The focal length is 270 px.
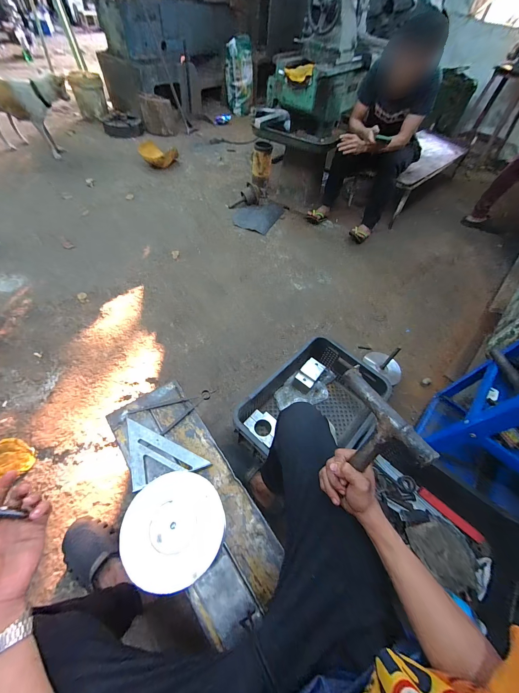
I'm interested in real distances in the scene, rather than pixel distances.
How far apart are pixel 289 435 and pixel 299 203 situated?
181.7cm

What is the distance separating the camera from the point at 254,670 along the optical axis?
35.8 centimetres

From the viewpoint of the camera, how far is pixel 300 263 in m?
1.599

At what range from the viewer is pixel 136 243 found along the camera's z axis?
1580 mm

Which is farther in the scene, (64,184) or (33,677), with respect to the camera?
(64,184)

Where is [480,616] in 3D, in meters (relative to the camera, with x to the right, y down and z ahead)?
(0.622, 0.759, 0.747)

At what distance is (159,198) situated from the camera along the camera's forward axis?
1878 mm

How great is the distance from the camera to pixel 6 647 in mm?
285

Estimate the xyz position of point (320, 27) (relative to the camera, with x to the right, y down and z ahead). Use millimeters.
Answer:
(294, -1542, 1283)

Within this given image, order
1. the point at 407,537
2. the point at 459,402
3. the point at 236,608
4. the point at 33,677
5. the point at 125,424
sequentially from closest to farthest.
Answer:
the point at 33,677
the point at 236,608
the point at 125,424
the point at 407,537
the point at 459,402

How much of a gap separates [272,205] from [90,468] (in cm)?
188.3

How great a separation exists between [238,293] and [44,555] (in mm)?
1190

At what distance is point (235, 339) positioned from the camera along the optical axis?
124.2 centimetres

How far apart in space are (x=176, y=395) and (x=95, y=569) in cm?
47.7

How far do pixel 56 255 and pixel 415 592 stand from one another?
193.1 centimetres

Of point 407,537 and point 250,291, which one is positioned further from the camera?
point 250,291

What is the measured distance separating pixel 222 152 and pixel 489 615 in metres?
3.157

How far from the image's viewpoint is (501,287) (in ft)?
4.959

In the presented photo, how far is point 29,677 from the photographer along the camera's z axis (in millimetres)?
284

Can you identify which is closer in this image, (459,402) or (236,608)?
(236,608)

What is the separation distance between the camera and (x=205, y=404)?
41.17 inches

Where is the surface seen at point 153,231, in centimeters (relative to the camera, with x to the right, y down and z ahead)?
(-67.2, -72.4, 167.9)

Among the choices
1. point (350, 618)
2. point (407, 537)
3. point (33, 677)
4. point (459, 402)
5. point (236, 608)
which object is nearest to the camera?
point (33, 677)
